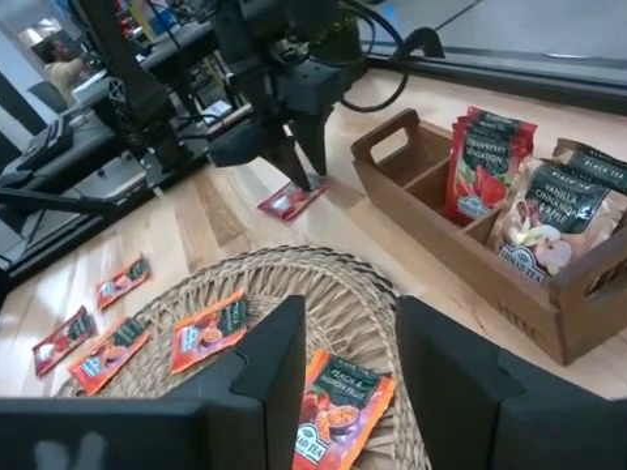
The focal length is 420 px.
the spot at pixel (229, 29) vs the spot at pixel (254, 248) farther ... The spot at pixel (254, 248).
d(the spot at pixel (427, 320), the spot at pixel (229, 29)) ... 38.5 cm.
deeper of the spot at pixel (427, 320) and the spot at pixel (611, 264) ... The spot at pixel (611, 264).
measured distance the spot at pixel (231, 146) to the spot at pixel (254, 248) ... 11.0 cm.
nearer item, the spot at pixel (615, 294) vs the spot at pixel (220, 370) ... The spot at pixel (220, 370).
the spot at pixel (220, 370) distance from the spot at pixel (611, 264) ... 20.2 cm.
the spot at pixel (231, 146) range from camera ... 42.3 cm.
